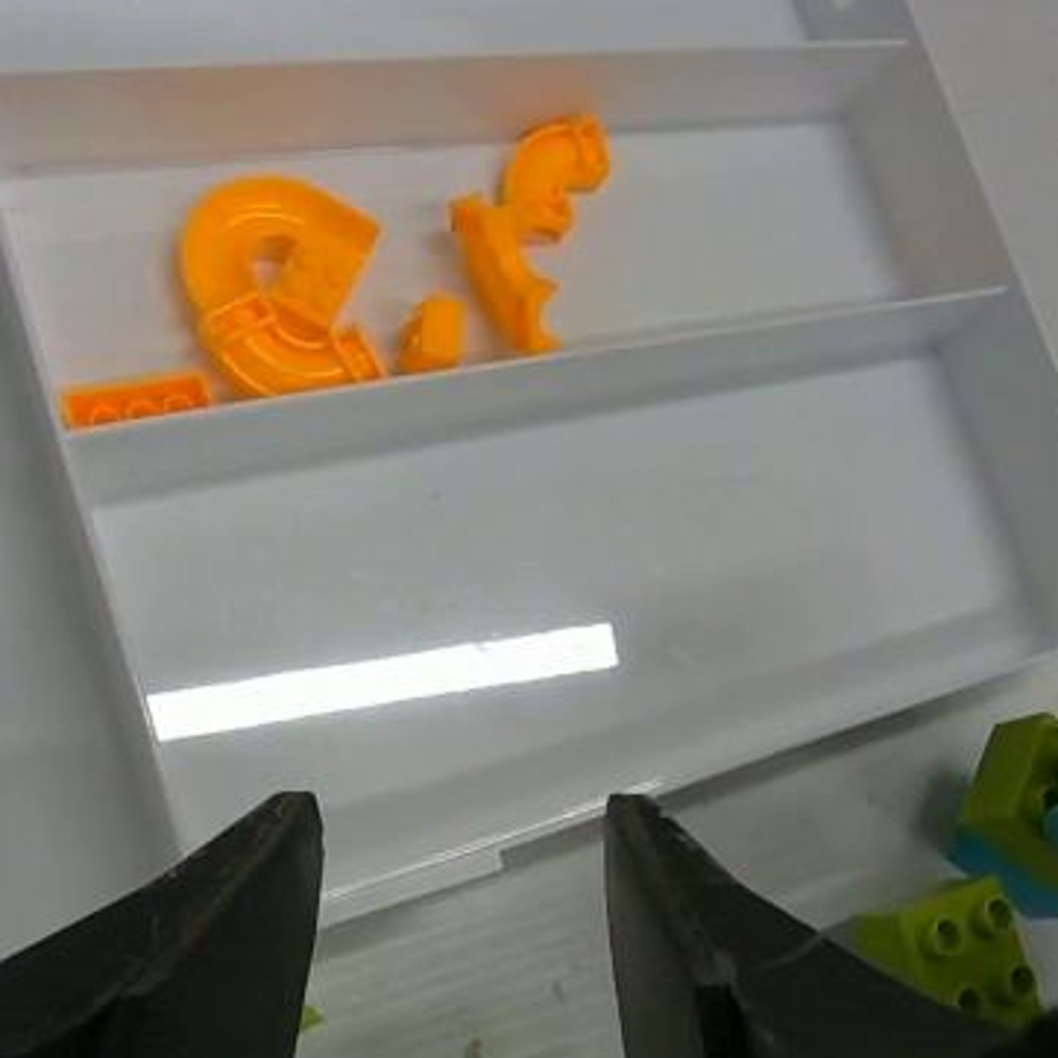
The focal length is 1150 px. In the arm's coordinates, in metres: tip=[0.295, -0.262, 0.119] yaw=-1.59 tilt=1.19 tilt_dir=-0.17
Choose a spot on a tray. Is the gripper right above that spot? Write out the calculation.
Tray: at (810, 531)
Where the gripper would land: (345, 888)
Gap right in the picture ≈ 0.130 m
Gap up in the picture ≈ 0.105 m
Picture right, in the arm's axes = (cos(yaw), sin(yaw)) = (cos(-1.59), sin(-1.59)) = (-0.019, -1.000)
Picture up, in the arm's axes = (-sin(yaw), cos(yaw)) = (1.000, -0.019)
Move = gap right × picture right + gap up × picture up = 0.130 × (-0.019, -1.000) + 0.105 × (1.000, -0.019) = (0.103, -0.132) m
Goal = tip + move = (0.295, -0.262) + (0.103, -0.132) = (0.398, -0.394) m
Length of the move = √(0.103² + (-0.132)²) = 0.167 m
Lined up (within 0.02 m)? 0.167 ≥ 0.02, so no
